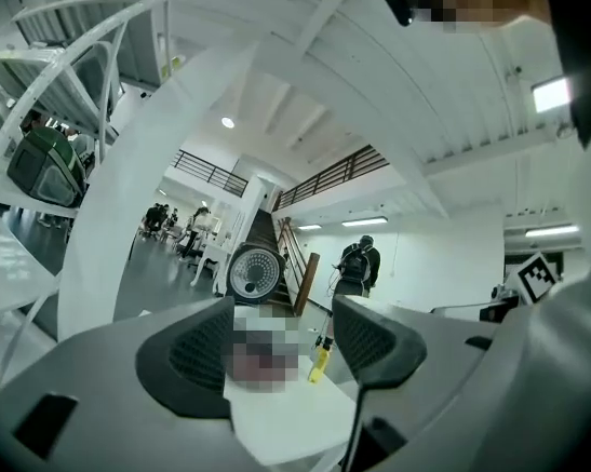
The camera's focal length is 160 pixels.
When you look at this photo, can you tell me which of the two, point (374, 205) or the spot at (254, 271), is positioned farther away from the camera that took it? -> Point (374, 205).
Need depth of point (207, 183) from the camera. No need to be exact. Say it as you would aloud. -> Eighteen feet.
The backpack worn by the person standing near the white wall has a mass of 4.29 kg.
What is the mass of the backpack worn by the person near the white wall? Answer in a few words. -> 4.29 kg
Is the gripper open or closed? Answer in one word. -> Open
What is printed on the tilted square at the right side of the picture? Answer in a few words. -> A black-and-white fiducial marker
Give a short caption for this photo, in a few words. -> Gripper's view of a bright indoor workspace
